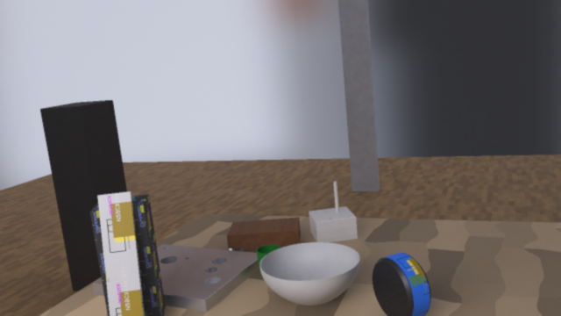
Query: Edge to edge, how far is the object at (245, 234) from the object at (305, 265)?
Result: About 130 mm
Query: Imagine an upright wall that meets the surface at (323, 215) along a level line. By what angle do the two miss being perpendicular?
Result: About 0°
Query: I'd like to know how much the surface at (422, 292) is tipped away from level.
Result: About 79°
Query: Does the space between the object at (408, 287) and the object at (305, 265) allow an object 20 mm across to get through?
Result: Yes
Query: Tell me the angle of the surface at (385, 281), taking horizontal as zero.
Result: About 90°
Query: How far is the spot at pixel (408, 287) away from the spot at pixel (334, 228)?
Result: About 353 mm
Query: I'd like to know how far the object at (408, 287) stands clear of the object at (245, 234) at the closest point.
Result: About 278 mm
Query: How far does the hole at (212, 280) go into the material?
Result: About 8 mm
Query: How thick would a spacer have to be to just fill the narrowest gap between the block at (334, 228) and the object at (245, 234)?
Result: About 20 mm
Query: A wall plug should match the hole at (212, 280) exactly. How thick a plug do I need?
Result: About 25 mm
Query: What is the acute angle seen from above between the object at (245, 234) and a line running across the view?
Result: About 3°
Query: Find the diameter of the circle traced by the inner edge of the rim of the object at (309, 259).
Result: About 144 mm
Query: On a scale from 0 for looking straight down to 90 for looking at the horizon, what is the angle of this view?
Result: About 79°
